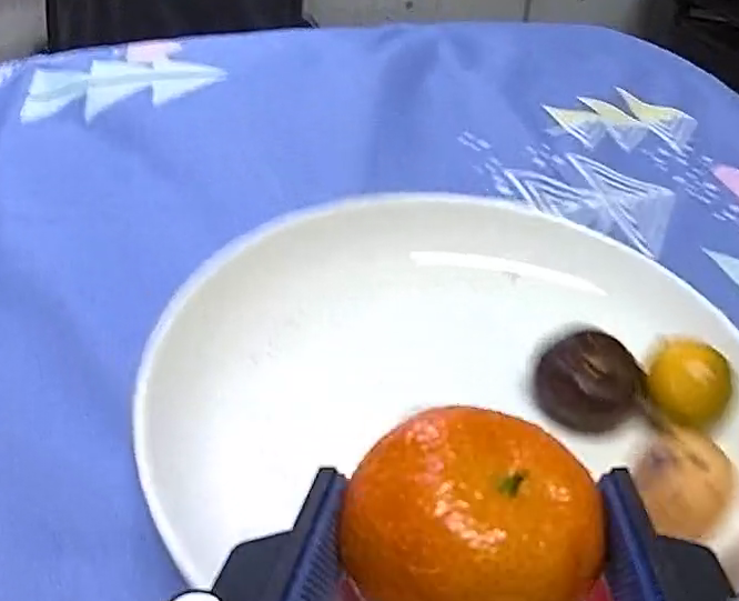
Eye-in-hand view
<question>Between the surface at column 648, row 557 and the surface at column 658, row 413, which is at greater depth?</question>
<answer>The surface at column 658, row 413.</answer>
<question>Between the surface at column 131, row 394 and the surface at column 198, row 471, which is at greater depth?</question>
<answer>The surface at column 131, row 394.</answer>
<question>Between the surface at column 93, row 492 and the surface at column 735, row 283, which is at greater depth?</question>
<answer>The surface at column 735, row 283.</answer>
